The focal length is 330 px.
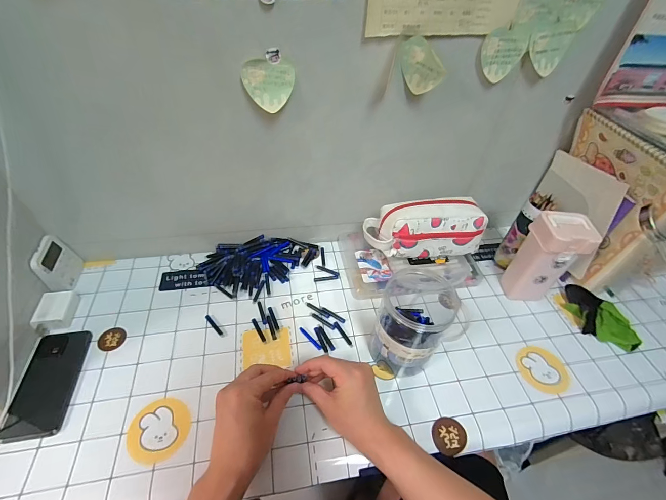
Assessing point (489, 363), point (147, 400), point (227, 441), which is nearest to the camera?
point (227, 441)

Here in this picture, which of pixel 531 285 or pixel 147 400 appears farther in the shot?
pixel 531 285

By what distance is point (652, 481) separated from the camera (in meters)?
1.108

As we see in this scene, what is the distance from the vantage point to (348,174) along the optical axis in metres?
0.630

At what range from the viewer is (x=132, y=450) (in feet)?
1.390

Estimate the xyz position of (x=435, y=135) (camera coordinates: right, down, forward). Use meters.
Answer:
(0.182, -0.203, 0.586)

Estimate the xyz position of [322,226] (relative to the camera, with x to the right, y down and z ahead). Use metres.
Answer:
(-0.022, -0.049, 0.706)

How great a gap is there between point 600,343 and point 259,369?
590 millimetres

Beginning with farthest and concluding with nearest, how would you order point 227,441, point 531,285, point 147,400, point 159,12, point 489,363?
point 531,285 → point 489,363 → point 147,400 → point 159,12 → point 227,441

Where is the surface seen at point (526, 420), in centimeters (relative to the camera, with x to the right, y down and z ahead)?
(28.7, 25.4, 49.0)

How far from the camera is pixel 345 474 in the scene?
0.431 m

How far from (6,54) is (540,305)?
893 mm

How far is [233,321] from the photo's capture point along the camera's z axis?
0.561m

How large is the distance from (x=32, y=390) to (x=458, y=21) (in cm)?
77.9

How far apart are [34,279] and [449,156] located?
2.445 ft

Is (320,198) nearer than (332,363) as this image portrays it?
No

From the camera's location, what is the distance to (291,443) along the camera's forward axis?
17.36 inches

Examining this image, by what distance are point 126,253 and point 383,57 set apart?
0.575 meters

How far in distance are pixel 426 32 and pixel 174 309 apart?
1.897 feet

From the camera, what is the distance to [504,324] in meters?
0.601

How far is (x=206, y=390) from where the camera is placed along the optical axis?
0.480 metres

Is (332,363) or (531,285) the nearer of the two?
(332,363)

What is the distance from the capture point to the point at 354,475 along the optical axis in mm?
431
